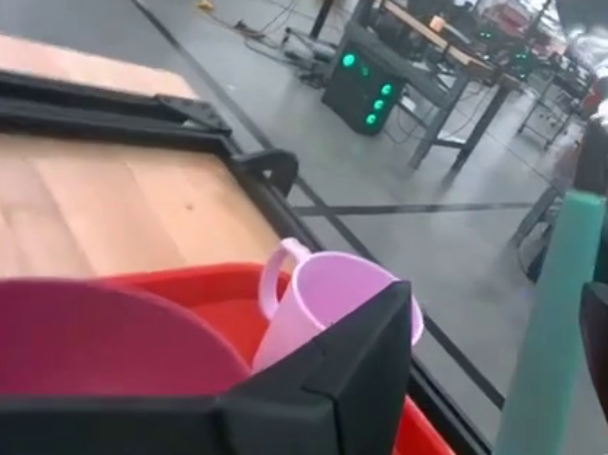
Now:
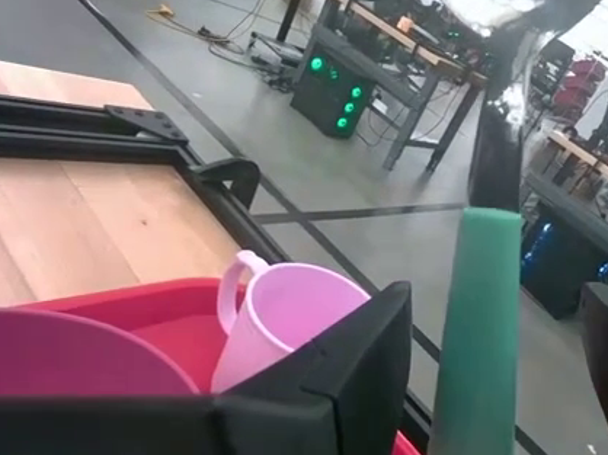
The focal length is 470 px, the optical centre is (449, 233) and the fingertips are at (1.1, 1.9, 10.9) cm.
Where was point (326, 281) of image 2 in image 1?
[366, 271]
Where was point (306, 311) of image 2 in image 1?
[346, 299]
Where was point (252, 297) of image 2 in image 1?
[297, 281]
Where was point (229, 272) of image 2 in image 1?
[272, 258]
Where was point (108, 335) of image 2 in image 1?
[168, 310]
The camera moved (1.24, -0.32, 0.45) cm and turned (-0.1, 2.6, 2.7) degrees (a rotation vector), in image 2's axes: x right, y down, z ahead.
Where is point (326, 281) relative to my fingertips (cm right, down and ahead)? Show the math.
Same point in image 1: (366, 271)
Lens distortion: small
Corrected for the turn = (366, 271) rotated by (0.1, -2.6, -2.7) degrees = (346, 275)
Parallax in x = 346 − 326 = 20 px
Pixels from centre = 346 − 449 = -103 px
Depth = (focal length × move right − pixels from centre × move ahead) / parallax = (470 × 1.24 − (-103) × 0.45) / 20 = (582.8 − (-46.35)) / 20 = 629.15 / 20 = 31.5 cm
Right of the camera = (x − centre x) × depth / focal length = (326 − 449) × 31.5 / 470 = -8.2 cm
Down from the camera = (y − centre y) × depth / focal length = (281 − 233) × 31.5 / 470 = 3.2 cm
From the fingertips = (right, down, depth) − fingertips = (-8.2, 3.2, 31.5) − (1.1, 1.9, 10.9) = (-9.3, 1.3, 20.6) cm
Is that point where the fingertips would close? no
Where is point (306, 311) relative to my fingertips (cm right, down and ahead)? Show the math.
Same point in image 1: (346, 299)
Lens distortion: small
Corrected for the turn = (346, 299) rotated by (0.1, -2.6, -2.7) degrees = (327, 304)
Parallax in x = 327 − 306 = 21 px
Pixels from centre = 327 − 449 = -122 px
Depth = (focal length × move right − pixels from centre × move ahead) / parallax = (470 × 1.24 − (-122) × 0.45) / 21 = (582.8 − (-54.9)) / 21 = 637.7 / 21 = 30.4 cm
Right of the camera = (x − centre x) × depth / focal length = (306 − 449) × 30.4 / 470 = -9.2 cm
Down from the camera = (y − centre y) × depth / focal length = (311 − 233) × 30.4 / 470 = 5.0 cm
From the fingertips = (right, down, depth) − fingertips = (-9.2, 5.0, 30.4) − (1.1, 1.9, 10.9) = (-10.3, 3.1, 19.5) cm
Is that point where the fingertips would close? no
